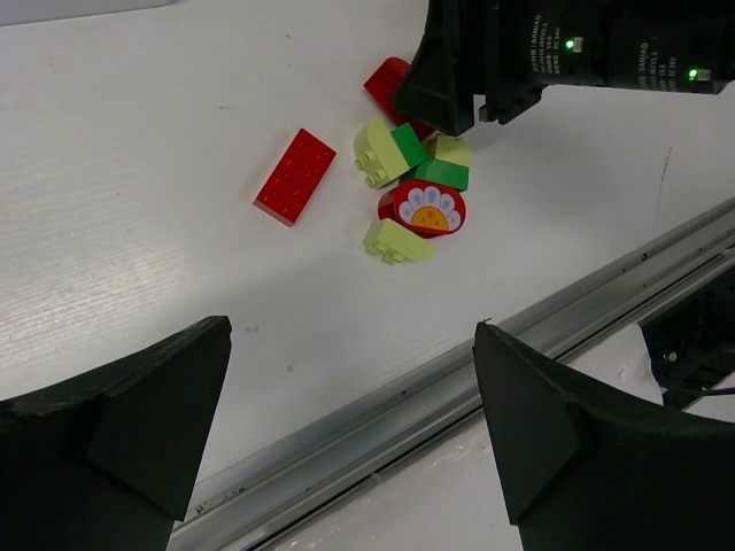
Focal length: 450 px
- To move the view from the green brick at (407, 140) over to the red lego at (287, 192), should the frame pan left or right?
= left
- Suppose the green brick at (407, 140) gets packed so it sits right over the red lego at (287, 192). In the photo, does the green brick at (407, 140) move right or left?
= left
